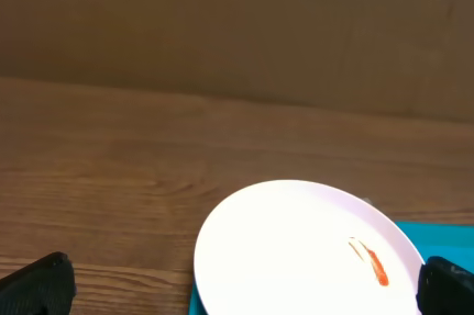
### distance from fingertips to the white plate located at (290, 288), in metres?
I estimate 0.212 m.

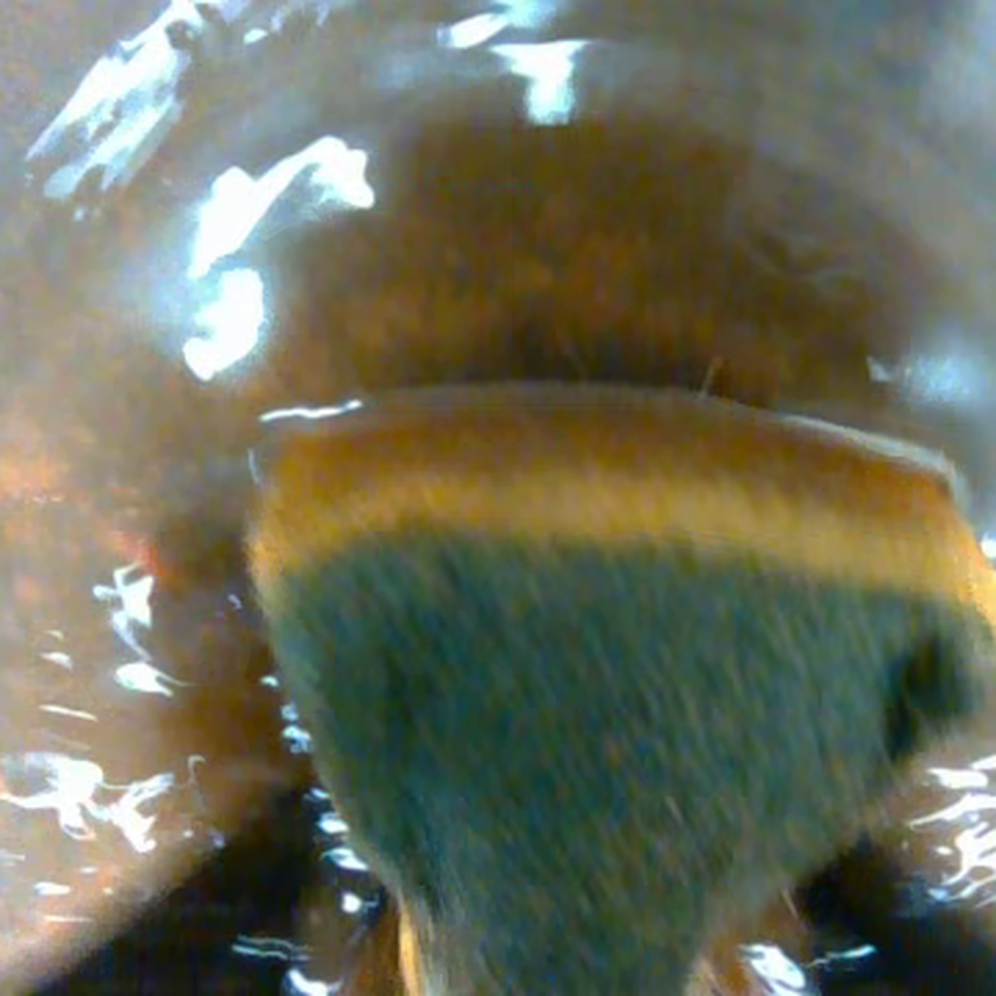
### distance from fingertips to the sponge, in metres?
I estimate 0.043 m.

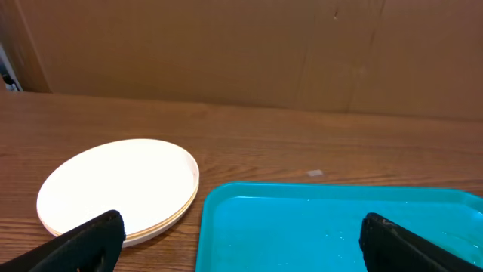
### distance from fingertips to the white plate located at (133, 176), in metres?
I estimate 0.284 m.

